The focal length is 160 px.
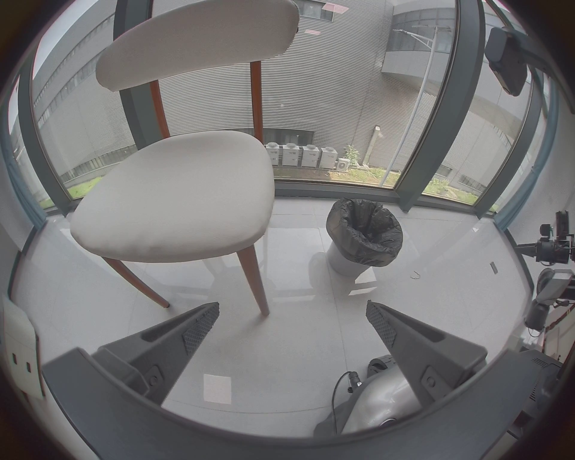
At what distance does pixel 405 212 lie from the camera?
927mm

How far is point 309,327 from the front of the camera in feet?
1.536

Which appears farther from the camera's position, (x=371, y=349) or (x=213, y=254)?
(x=371, y=349)

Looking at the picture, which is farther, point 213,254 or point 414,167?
point 414,167

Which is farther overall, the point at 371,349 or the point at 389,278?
the point at 389,278

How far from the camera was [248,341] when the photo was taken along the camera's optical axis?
424mm

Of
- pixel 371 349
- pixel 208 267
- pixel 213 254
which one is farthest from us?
pixel 208 267

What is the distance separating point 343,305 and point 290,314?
197 millimetres

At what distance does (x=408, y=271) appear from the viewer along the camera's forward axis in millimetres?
628

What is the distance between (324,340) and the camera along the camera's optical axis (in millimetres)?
441

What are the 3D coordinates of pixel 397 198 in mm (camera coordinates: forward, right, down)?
(944, 775, -223)

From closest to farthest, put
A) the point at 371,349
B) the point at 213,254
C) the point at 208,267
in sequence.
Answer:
1. the point at 213,254
2. the point at 371,349
3. the point at 208,267

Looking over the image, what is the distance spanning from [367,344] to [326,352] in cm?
15.3

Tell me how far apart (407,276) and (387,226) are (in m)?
0.335

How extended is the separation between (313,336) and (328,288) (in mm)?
188

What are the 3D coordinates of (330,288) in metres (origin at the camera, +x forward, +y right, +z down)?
(0.564, 0.164, 0.226)

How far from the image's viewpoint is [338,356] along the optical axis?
40.6 cm

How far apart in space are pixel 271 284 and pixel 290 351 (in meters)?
0.243

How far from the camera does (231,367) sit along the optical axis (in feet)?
1.193

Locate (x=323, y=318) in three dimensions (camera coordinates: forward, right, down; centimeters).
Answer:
(48.9, 12.6, 30.9)

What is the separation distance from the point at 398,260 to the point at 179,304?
974 millimetres

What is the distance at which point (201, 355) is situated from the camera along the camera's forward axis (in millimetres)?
371

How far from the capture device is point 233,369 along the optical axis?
1.181 ft
